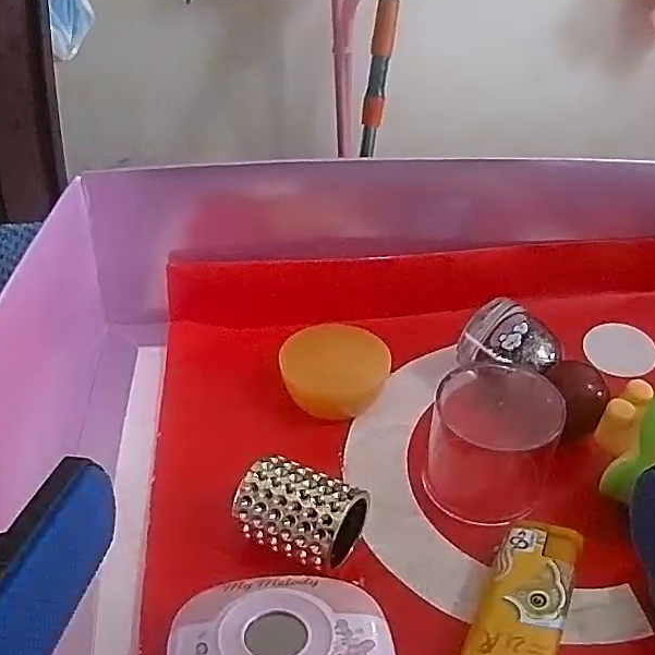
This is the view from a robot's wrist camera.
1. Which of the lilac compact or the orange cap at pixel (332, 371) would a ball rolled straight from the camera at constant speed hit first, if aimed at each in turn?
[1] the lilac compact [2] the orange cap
[1] the lilac compact
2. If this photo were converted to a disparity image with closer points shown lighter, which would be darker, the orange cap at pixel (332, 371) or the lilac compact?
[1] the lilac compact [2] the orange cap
[2] the orange cap
